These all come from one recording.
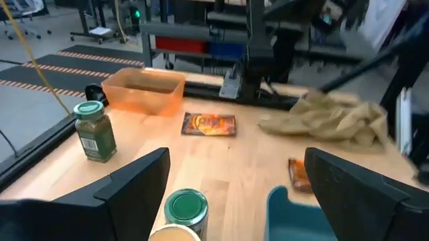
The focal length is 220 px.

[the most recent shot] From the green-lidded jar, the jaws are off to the right as seen in the photo.
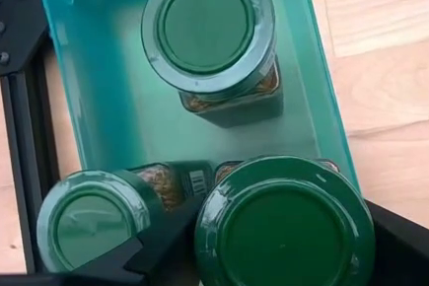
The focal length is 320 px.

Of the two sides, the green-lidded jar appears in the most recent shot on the right.
